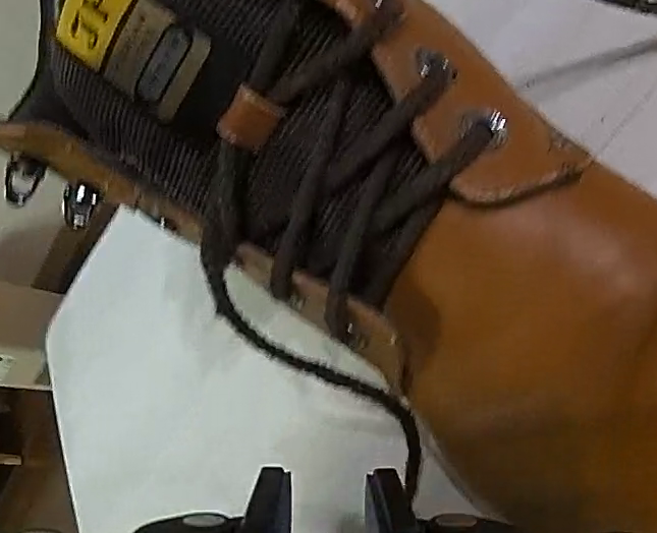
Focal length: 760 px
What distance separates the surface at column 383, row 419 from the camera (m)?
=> Around 0.307 m.
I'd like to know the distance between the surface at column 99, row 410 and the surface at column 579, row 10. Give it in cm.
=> That's roughly 37.8 cm.
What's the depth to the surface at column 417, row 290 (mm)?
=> I'd say 173 mm.
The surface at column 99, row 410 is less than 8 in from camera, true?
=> No
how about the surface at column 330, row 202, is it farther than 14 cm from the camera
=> Yes
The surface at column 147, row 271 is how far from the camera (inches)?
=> Roughly 18.4 in.
